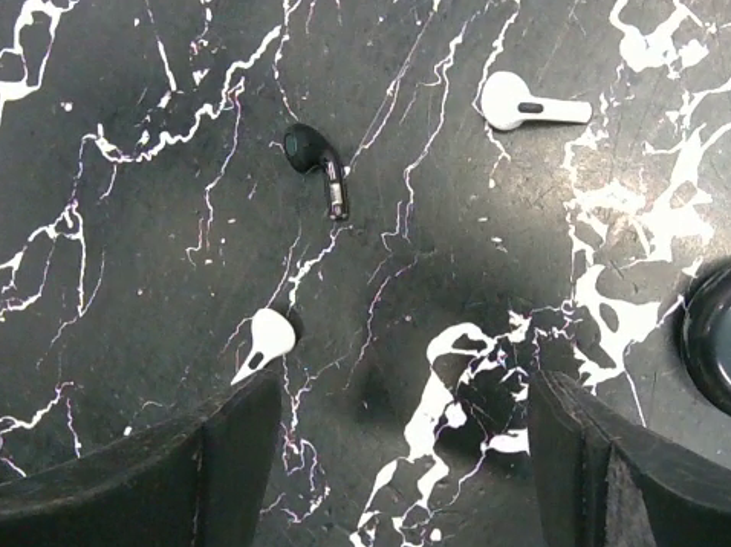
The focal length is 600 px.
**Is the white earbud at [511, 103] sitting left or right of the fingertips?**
Right.

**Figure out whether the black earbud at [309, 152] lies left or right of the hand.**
Left.

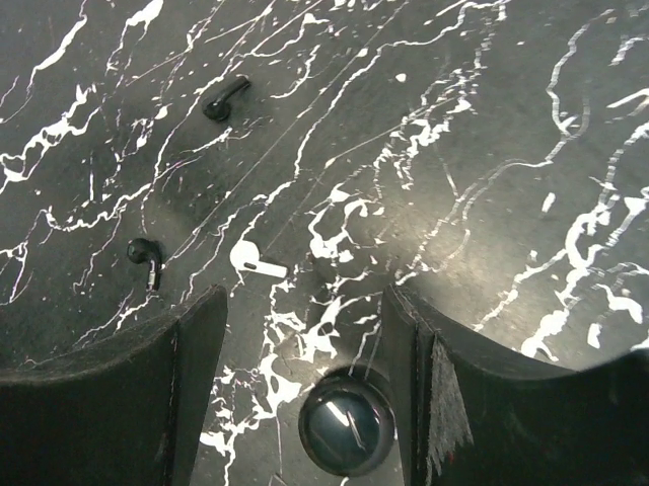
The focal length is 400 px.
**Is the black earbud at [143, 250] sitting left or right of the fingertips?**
Left.

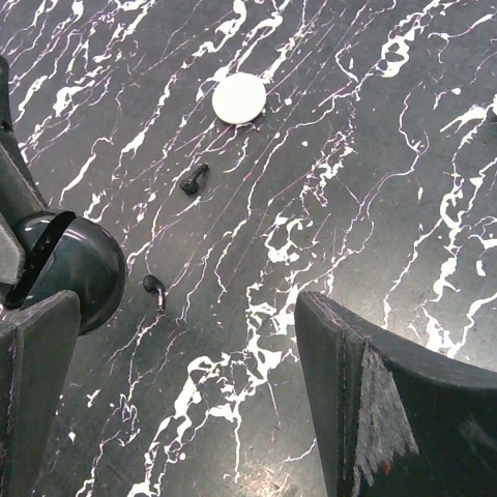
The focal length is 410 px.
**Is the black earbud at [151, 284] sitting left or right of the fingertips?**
Left.

